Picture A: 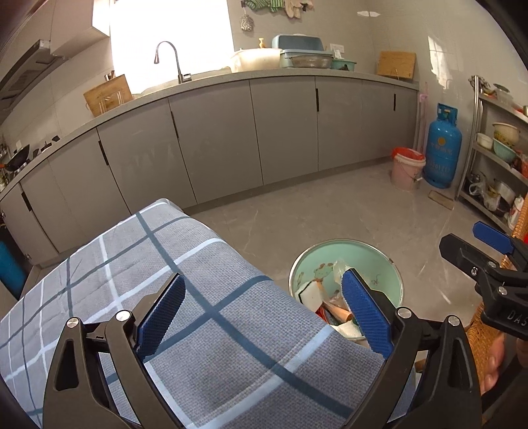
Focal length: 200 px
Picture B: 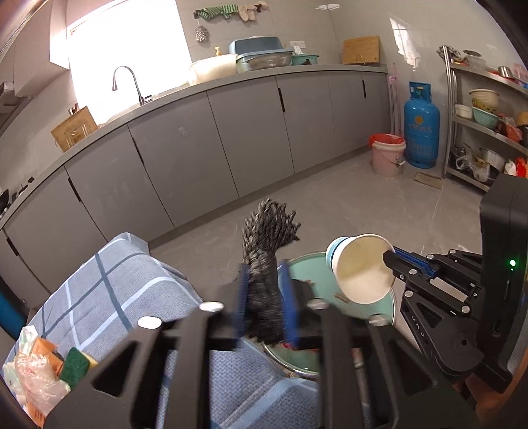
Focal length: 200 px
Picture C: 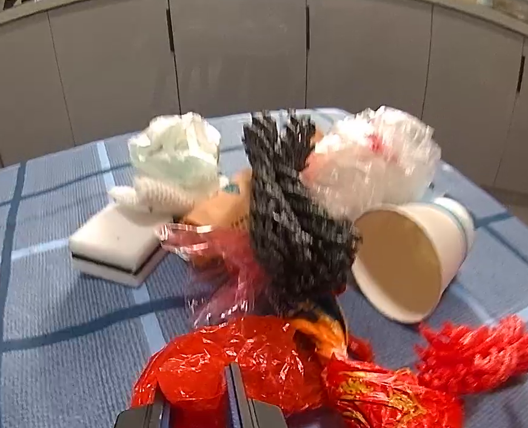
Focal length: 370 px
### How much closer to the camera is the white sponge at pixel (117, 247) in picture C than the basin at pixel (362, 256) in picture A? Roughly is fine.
0.17 m.

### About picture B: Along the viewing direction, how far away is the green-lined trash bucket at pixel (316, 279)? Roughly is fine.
0.36 m.

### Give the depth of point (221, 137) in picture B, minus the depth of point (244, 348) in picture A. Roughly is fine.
0.84 m.

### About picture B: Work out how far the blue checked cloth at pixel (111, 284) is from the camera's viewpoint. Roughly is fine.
0.25 m.

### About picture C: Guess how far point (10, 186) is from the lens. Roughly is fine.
0.37 m.

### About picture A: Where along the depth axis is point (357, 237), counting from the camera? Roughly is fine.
0.94 m.

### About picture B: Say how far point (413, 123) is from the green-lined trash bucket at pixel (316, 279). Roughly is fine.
1.45 m.

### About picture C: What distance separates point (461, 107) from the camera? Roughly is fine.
1.21 m.

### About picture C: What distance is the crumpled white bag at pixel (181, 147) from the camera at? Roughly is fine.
0.26 m.

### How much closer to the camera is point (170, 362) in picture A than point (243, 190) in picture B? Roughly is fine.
1.06 m.

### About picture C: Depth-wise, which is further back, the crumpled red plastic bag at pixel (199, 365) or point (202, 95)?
Point (202, 95).

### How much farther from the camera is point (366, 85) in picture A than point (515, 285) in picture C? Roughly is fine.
0.82 m.

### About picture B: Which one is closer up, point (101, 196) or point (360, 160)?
Point (101, 196).

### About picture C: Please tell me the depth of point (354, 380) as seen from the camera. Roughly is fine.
0.14 m.

